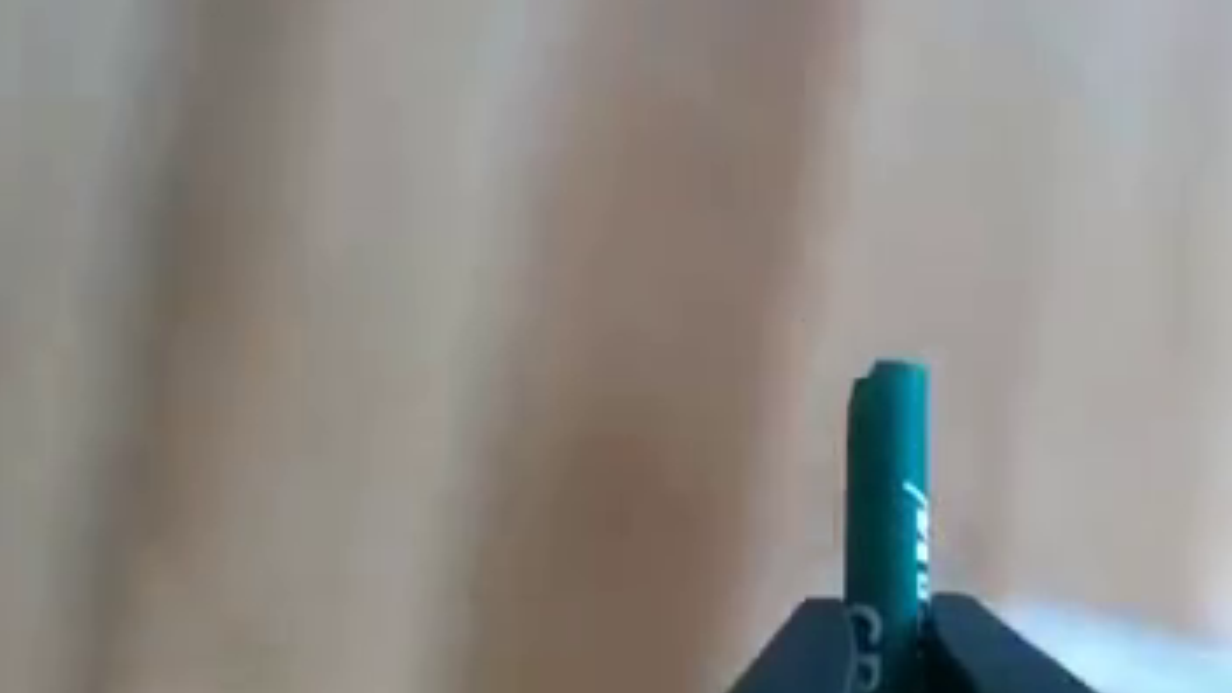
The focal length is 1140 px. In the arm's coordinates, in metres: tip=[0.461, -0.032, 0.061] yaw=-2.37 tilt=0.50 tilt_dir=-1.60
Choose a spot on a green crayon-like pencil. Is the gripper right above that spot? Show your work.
Green crayon-like pencil: pixel (894, 467)
Where the gripper would land: (697, 583)
Error right in the image ≈ -0.002 m
Error up in the image ≈ 0.018 m
Image right, in the arm's axes = (cos(yaw), sin(yaw)) = (cos(-2.37), sin(-2.37)) = (-0.717, -0.697)
Image up, in the arm's axes = (-sin(yaw), cos(yaw)) = (0.697, -0.717)
Move = error right × image right + error up × image up = -0.002 × (-0.717, -0.697) + 0.018 × (0.697, -0.717) = (0.014, -0.012) m
New position = tip + move = (0.461, -0.032) + (0.014, -0.012) = (0.475, -0.044) m
Distance to move = √(0.014² + (-0.012)²) = 0.018 m
Lined up (within 0.02 m)? 0.018 < 0.02, so yes
